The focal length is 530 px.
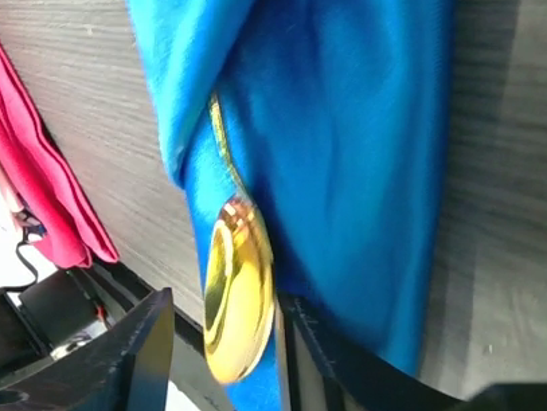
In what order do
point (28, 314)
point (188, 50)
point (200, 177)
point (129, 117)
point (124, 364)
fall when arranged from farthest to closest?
point (28, 314) → point (129, 117) → point (200, 177) → point (188, 50) → point (124, 364)

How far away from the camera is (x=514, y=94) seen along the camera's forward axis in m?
0.09

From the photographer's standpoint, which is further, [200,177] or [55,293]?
[55,293]

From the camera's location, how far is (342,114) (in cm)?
10.3

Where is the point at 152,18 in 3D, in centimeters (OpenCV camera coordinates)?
(-2.7, -4.1, 11.7)

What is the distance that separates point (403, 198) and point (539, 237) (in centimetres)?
2.5

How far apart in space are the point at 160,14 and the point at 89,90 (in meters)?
0.14

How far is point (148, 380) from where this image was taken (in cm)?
10.4

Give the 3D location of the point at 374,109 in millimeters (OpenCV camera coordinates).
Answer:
(18, -17, 97)

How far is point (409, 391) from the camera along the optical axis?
78 millimetres

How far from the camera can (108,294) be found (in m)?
0.45

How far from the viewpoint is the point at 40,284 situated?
474mm

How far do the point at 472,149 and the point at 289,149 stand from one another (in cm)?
3.9

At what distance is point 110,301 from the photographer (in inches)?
17.60

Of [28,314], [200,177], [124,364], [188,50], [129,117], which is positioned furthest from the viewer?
[28,314]

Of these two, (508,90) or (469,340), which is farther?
(469,340)

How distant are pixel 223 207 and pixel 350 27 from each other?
0.198 feet

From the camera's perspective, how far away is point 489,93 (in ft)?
0.30

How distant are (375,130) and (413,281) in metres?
0.04

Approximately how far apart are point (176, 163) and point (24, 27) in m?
0.17

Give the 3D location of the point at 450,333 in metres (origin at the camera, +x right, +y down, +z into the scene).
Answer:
(0.044, 0.032, 0.132)

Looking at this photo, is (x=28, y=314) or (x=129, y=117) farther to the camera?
(x=28, y=314)

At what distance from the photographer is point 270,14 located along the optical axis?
0.336 ft
